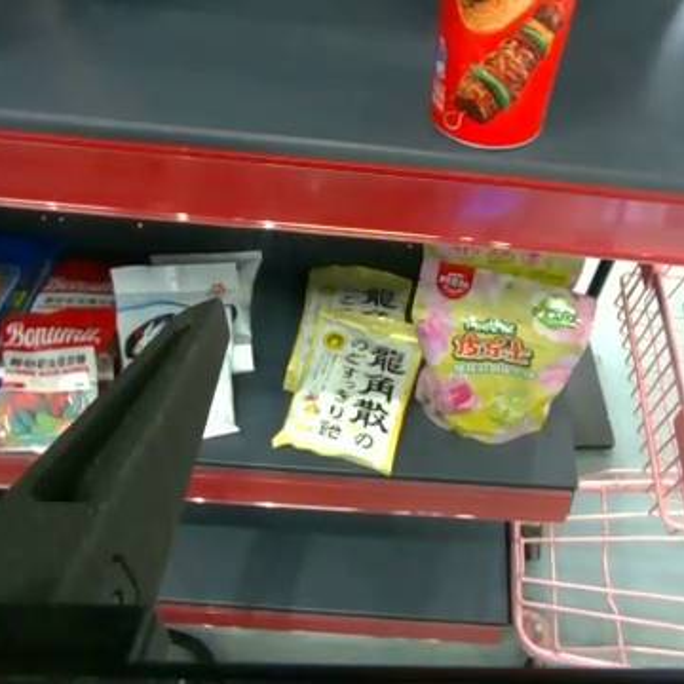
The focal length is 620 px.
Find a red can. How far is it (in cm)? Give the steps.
Position in the image: (500, 35)
Opposite edges: (437, 64), (554, 76)
Apparent span = √((554 − 437)² + (76 − 64)²) = 118 px
Physical span ≈ 5.9 cm
Distance from the camera = focal length × physical span ÷ apparent span = 620 × 5.9 ÷ 118 = 31.0 cm
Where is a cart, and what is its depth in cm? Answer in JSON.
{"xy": [618, 597], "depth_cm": 111.2}
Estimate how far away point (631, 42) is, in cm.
42.6
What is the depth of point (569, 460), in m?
0.694
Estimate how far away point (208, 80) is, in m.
0.360
